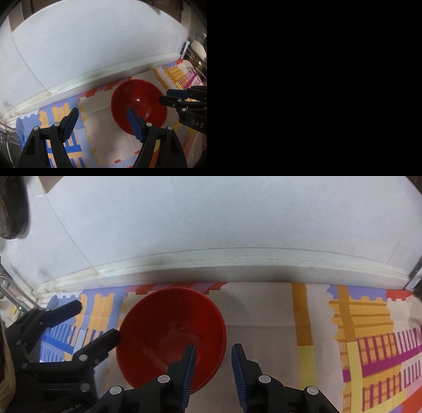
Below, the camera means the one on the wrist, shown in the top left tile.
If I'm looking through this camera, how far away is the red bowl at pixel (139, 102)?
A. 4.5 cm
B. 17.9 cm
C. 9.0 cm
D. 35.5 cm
B

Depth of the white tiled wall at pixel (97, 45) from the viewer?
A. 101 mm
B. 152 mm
B

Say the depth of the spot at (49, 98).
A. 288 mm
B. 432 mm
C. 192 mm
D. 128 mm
C

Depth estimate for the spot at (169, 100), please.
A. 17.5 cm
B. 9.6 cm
B

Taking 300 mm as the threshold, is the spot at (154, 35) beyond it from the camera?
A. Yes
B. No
B

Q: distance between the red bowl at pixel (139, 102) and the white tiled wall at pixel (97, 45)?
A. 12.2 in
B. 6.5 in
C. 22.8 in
B

